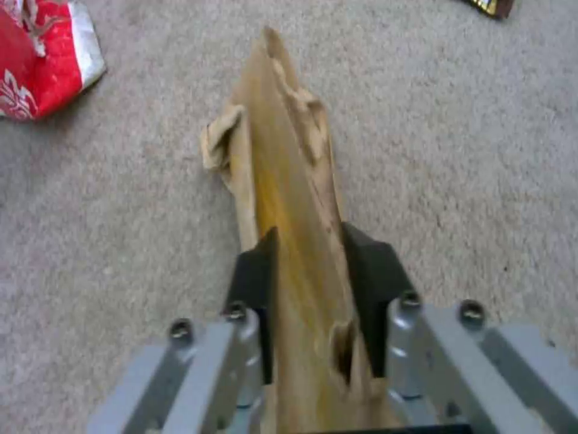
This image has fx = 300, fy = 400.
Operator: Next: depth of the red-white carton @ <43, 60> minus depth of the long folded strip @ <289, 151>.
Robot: 0.07 m
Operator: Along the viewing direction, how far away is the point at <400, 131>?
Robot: 0.20 m
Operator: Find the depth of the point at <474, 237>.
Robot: 0.18 m
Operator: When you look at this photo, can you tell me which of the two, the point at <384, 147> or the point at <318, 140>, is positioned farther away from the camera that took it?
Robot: the point at <384, 147>
